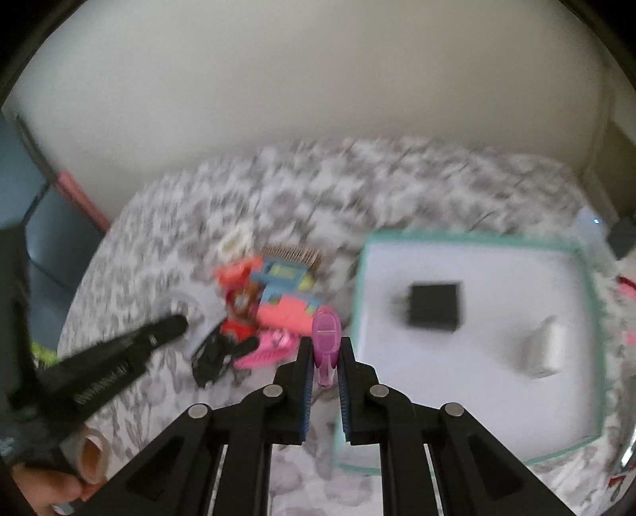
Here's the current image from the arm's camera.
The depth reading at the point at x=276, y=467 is nineteen centimetres.
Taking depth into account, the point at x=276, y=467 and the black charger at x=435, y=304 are twenty-two centimetres apart.
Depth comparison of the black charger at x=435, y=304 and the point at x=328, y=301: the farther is the point at x=328, y=301.
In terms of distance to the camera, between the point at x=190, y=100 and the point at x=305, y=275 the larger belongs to the point at x=190, y=100.
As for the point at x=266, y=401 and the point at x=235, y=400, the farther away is the point at x=235, y=400.
